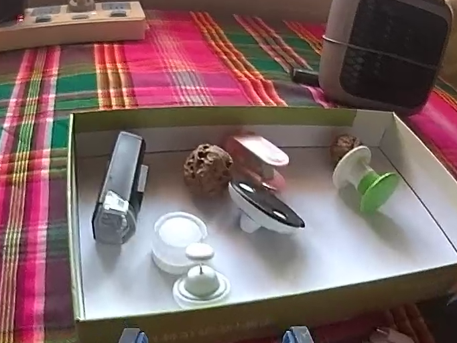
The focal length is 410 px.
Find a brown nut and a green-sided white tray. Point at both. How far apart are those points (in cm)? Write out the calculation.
Brown nut: at (208, 171), depth: about 22.7 cm
Green-sided white tray: at (442, 208), depth: about 25.6 cm
Difference across the image: about 16.3 cm
Depth difference = 25.6 - 22.7 = 2.9 cm
Distance = sqrt(difference across the image^2 + depth difference^2) = sqrt(16.3^2 + 2.9^2) = 16.6 cm
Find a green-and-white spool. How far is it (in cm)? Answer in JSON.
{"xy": [365, 177], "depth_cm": 24.7}
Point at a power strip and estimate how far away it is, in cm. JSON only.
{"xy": [33, 27], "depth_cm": 36.3}
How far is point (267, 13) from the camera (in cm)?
57.0
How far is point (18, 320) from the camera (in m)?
0.17
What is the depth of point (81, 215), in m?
0.22
